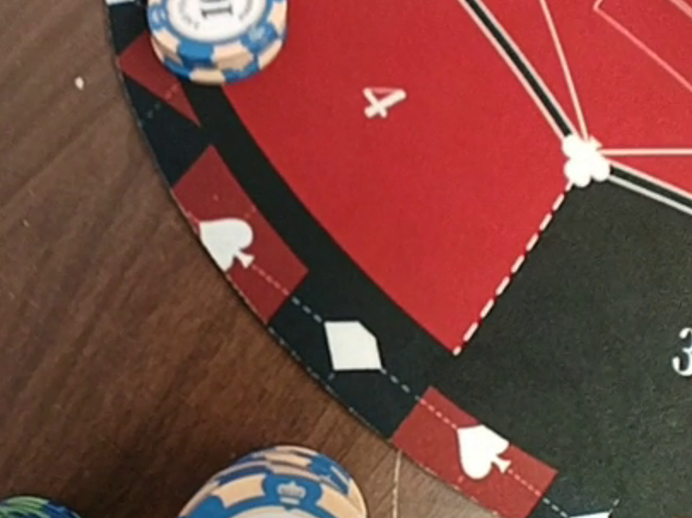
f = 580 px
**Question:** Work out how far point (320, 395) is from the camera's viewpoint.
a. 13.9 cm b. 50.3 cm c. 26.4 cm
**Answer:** a. 13.9 cm

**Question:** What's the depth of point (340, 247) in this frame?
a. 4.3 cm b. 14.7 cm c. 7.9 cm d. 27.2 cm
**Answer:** b. 14.7 cm

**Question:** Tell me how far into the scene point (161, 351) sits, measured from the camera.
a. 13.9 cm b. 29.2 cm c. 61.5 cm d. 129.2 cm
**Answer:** a. 13.9 cm

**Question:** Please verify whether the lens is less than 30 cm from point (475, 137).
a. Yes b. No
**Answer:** a. Yes

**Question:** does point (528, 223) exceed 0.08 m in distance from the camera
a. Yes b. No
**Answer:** a. Yes

